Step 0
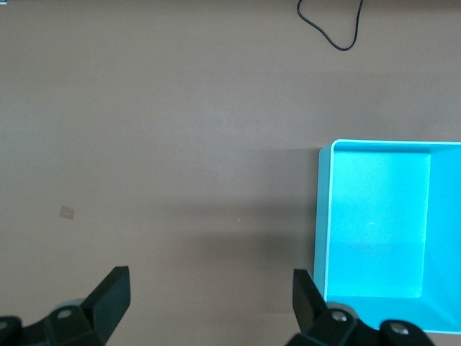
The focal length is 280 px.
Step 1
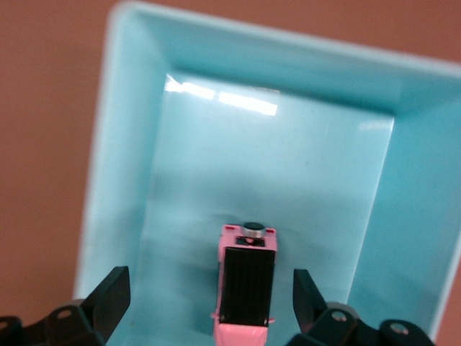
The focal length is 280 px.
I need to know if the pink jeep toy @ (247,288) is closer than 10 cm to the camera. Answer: No
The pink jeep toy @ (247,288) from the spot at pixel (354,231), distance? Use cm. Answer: 12.5 cm
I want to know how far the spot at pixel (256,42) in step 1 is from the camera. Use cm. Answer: 16.9 cm
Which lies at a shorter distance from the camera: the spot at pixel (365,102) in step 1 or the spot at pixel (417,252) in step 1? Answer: The spot at pixel (417,252) in step 1
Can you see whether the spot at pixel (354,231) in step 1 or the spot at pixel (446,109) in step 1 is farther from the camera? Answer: The spot at pixel (354,231) in step 1
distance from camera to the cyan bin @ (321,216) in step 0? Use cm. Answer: 51.0 cm
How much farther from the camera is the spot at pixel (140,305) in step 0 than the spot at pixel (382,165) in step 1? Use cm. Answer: 30.4 cm
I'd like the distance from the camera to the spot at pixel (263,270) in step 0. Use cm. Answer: 56.0 cm
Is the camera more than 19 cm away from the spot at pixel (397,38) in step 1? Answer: Yes
